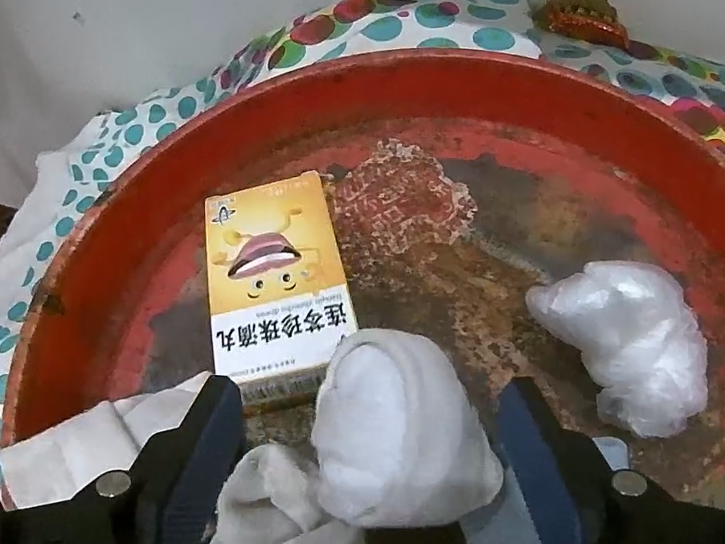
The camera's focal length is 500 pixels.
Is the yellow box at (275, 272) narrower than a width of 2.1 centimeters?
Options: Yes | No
No
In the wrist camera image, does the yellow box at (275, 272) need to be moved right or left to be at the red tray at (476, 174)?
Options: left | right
right
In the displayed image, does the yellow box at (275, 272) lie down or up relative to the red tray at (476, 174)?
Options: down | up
down
